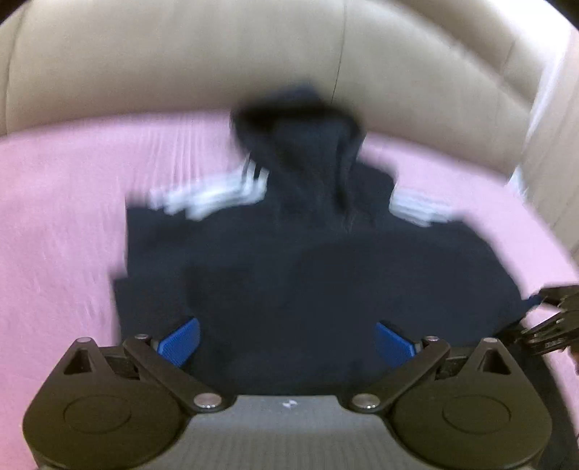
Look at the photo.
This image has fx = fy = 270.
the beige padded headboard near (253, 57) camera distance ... 34 centimeters
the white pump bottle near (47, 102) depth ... no white pump bottle in view
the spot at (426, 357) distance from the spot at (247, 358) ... 11 centimeters
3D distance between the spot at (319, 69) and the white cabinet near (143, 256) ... not visible
